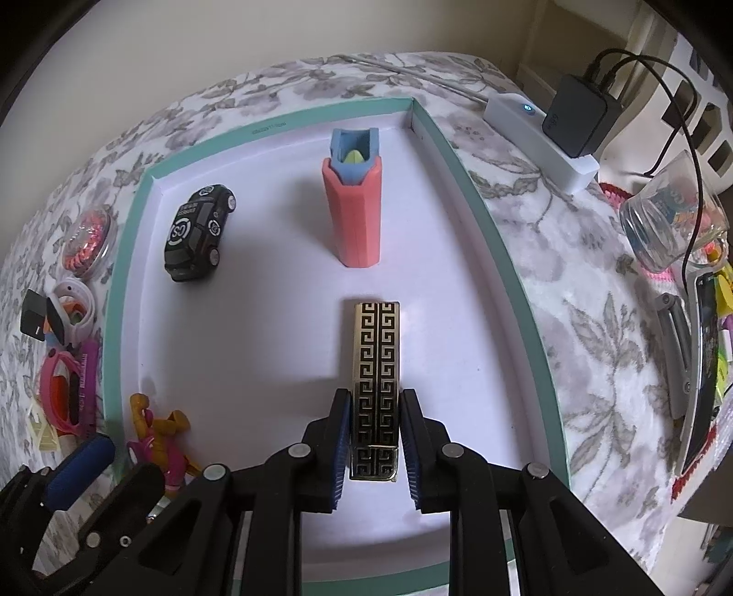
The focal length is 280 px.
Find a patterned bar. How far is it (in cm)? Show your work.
Position in the image: (376, 349)
Opposite edges: (351, 390), (399, 392)
Span in the image = √((399 - 351)² + (392 - 390)²) = 48 px
Actual span ≈ 2.0 cm
Depth = focal length · actual span / span in the image = 280 · 2.0 / 48 = 11.7 cm
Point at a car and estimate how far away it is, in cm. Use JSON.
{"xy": [197, 232], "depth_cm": 13.6}
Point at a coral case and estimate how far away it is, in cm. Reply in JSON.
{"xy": [355, 211], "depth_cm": 10.2}
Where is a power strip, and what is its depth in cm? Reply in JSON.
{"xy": [535, 124], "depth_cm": 16.7}
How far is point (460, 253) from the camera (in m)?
0.155
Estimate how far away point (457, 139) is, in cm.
19.2
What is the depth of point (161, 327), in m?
0.145
